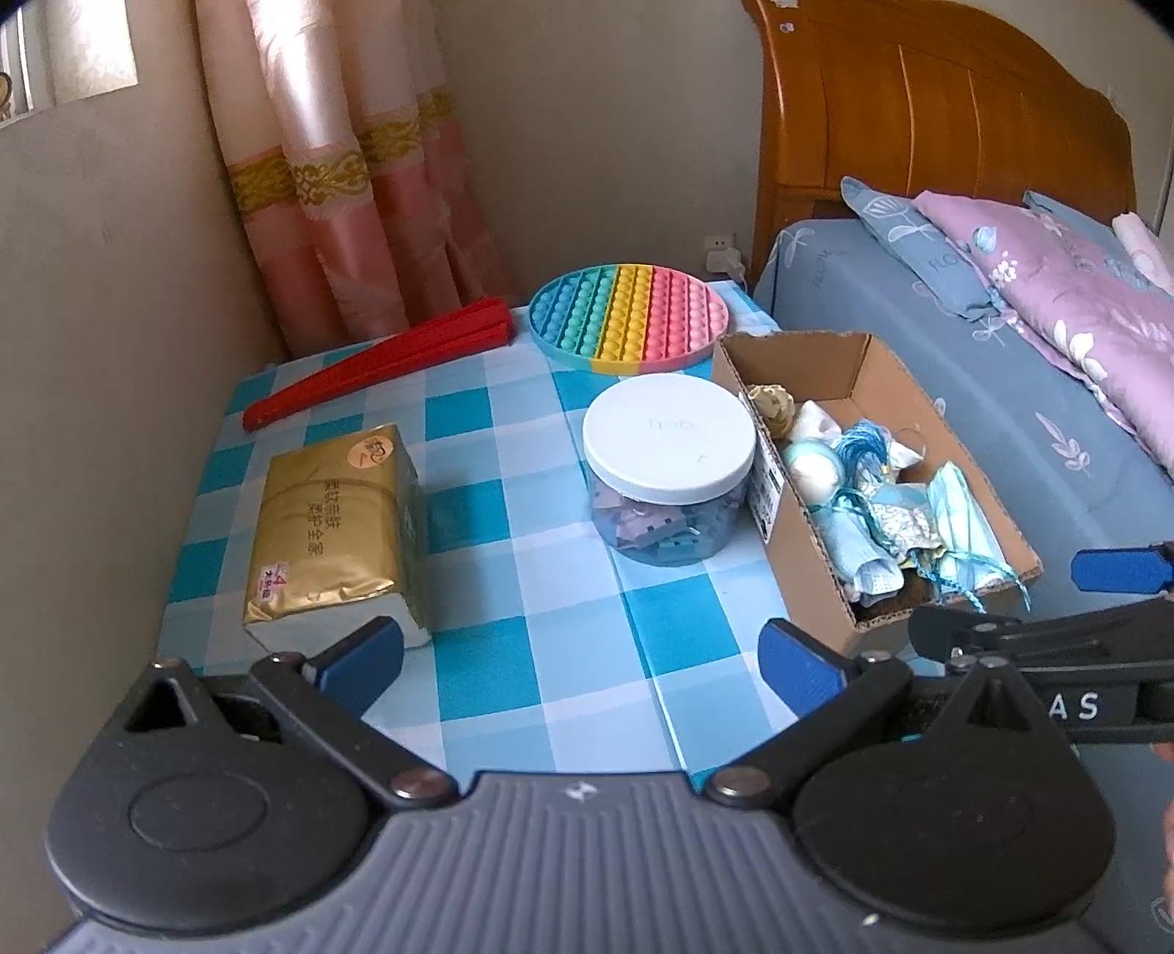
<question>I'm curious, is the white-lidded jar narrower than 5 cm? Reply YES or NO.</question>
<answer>NO</answer>
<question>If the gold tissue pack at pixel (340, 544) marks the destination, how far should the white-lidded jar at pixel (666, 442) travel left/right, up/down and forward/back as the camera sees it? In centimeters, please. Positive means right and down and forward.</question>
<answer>(-17.5, 5.5, -2.4)</answer>
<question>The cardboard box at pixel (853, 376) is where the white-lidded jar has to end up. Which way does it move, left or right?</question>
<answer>right</answer>
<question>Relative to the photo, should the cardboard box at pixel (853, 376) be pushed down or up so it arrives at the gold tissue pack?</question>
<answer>down</answer>
